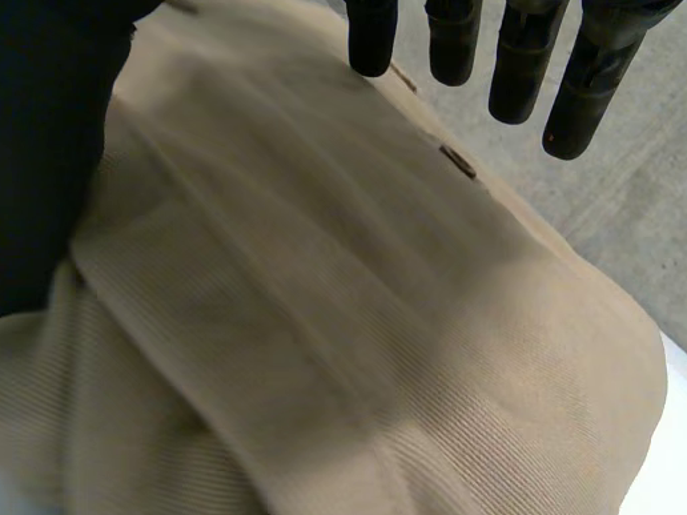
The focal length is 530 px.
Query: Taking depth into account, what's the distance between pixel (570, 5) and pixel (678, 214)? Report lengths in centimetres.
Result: 30.0 centimetres
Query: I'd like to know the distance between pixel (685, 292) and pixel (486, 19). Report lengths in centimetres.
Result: 44.9 centimetres
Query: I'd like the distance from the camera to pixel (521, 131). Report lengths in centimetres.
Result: 71.1 centimetres
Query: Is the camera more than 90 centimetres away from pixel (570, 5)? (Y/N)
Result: N
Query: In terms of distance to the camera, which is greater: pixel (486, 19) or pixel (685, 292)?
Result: pixel (486, 19)
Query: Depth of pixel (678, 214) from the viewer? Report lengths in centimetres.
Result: 59.4 centimetres
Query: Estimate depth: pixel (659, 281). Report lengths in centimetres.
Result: 60.2 centimetres
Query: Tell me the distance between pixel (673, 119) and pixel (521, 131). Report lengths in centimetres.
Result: 17.8 centimetres
